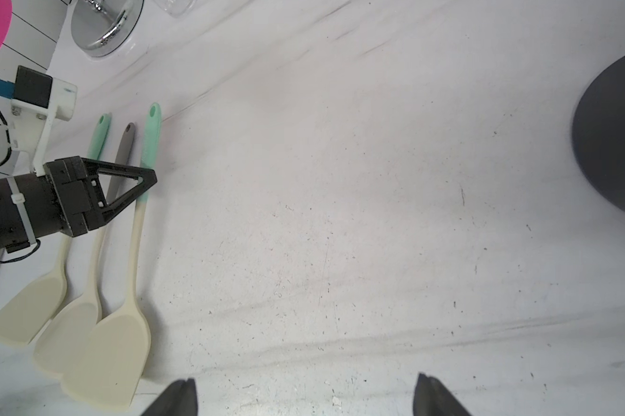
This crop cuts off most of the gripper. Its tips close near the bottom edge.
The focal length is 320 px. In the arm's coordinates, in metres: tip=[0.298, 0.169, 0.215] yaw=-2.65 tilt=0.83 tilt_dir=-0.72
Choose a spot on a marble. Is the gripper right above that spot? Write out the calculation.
Marble: at (382, 232)
Going straight down, the gripper lands at: (386, 348)
Error right in the image ≈ 0.003 m
Error up in the image ≈ 0.095 m
Image right, in the arm's axes = (cos(yaw), sin(yaw)) = (cos(-2.65), sin(-2.65)) = (-0.882, -0.472)
Image up, in the arm's axes = (-sin(yaw), cos(yaw)) = (0.472, -0.882)
Move = error right × image right + error up × image up = 0.003 × (-0.882, -0.472) + 0.095 × (0.472, -0.882) = (0.042, -0.085) m
Goal = tip + move = (0.298, 0.169) + (0.042, -0.085) = (0.340, 0.084) m
Length of the move = √(0.042² + (-0.085)²) = 0.095 m
Lined up (within 0.02 m)? 0.095 ≥ 0.02, so no
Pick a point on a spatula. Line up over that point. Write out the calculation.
Spatula: at (99, 382)
Going straight down, the gripper lands at: (386, 348)
Error right in the image ≈ -0.328 m
Error up in the image ≈ -0.045 m
Image right, in the arm's axes = (cos(yaw), sin(yaw)) = (cos(-2.65), sin(-2.65)) = (-0.882, -0.472)
Image up, in the arm's axes = (-sin(yaw), cos(yaw)) = (0.472, -0.882)
Move = error right × image right + error up × image up = -0.328 × (-0.882, -0.472) + (-0.045) × (0.472, -0.882) = (0.268, 0.195) m
Goal = tip + move = (0.298, 0.169) + (0.268, 0.195) = (0.566, 0.364) m
Length of the move = √(0.268² + 0.195²) = 0.331 m
Lined up to begin with (within 0.02 m)? 0.331 ≥ 0.02, so no
